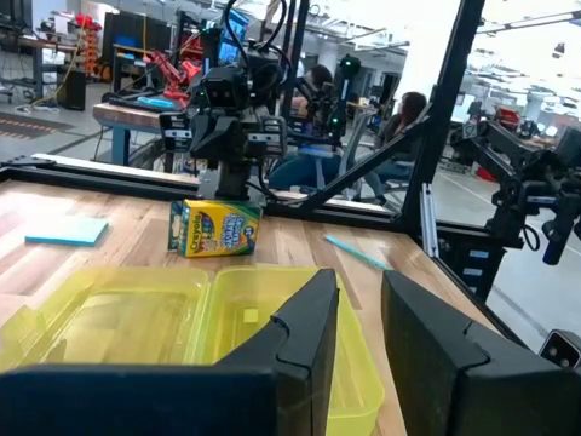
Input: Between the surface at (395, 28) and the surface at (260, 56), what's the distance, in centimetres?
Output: About 417.7cm.
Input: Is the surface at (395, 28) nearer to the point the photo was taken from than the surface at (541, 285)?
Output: No.
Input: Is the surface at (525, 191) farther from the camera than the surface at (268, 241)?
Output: Yes.
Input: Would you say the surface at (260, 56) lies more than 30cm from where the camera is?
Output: Yes.
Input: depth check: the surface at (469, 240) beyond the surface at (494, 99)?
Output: No.
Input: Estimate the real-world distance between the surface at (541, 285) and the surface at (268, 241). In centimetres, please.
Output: About 303.2cm.
